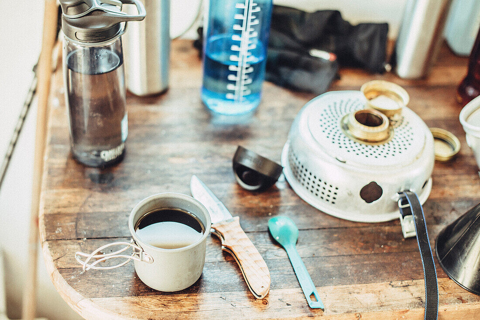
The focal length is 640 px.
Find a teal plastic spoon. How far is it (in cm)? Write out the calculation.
Pixel: (289, 245)
Edge pixels: (277, 217), (322, 309)
Size in pixels = √((322 - 277)² + (309 - 217)²) = 102 px
Physical size ≈ 13.9 cm
Depth = focal length · physical size / size in pixels = 640 · 13.9 / 102 = 87.2 cm
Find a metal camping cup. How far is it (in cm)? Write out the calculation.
Pixel: (157, 258)
Edge pixels: (85, 270), (209, 231)
Size in pixels = √((209 - 85)² + (270 - 231)²) = 130 px
Physical size ≈ 15.6 cm
Depth = focal length · physical size / size in pixels = 640 · 15.6 / 130 = 76.8 cm
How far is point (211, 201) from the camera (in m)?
0.897
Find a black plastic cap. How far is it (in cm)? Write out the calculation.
Pixel: (255, 170)
Edge pixels: (233, 159), (276, 181)
Size in pixels = √((276 - 233)² + (181 - 159)²) = 48 px
Physical size ≈ 6.9 cm
Depth = focal length · physical size / size in pixels = 640 · 6.9 / 48 = 92.0 cm
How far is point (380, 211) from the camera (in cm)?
91.0
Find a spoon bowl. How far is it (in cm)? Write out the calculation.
Pixel: (283, 230)
Edge pixels: (272, 218), (296, 243)
Size in pixels = √((296 - 272)² + (243 - 218)²) = 35 px
Physical size ≈ 4.8 cm
Depth = focal length · physical size / size in pixels = 640 · 4.8 / 35 = 87.8 cm
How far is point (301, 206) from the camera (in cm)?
92.8
